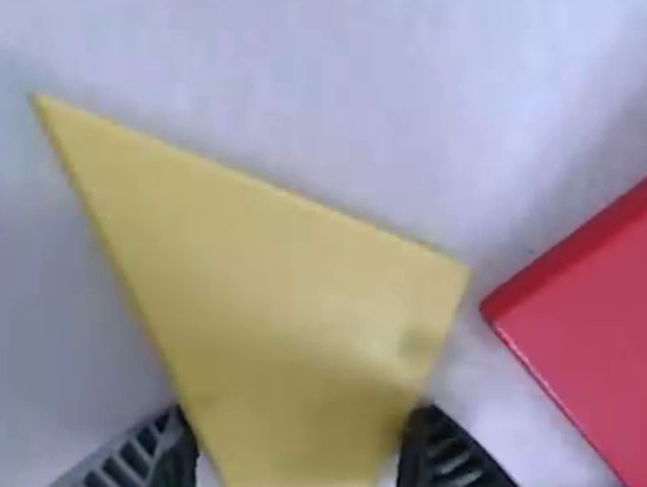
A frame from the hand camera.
Going straight from the spot at pixel (464,274) to the yellow triangle at (260,347) covers 3 cm.
The distance between the lens and the yellow triangle at (260,347) is 11 cm.
The estimated depth of the spot at pixel (106,67) from the camera is 11 cm.
Between the spot at pixel (555,405) and the spot at pixel (55,115), the lens is nearest to the spot at pixel (55,115).
